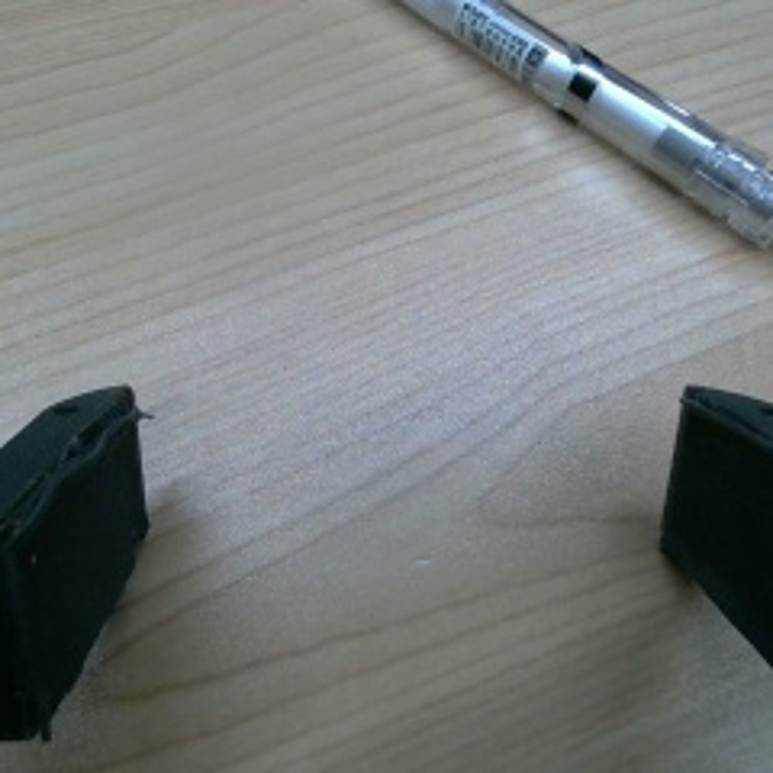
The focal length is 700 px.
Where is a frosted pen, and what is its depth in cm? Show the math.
Location: (748, 191)
Endpoints: (613, 144), (649, 91)
Span in the image = √((649 - 613)² + (144 - 91)²) = 64 px
Actual span ≈ 1.2 cm
Depth = focal length × actual span / span in the image = 700 × 1.2 / 64 = 13.1 cm
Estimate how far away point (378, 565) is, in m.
0.102
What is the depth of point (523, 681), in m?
0.094
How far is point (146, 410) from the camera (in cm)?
11.4
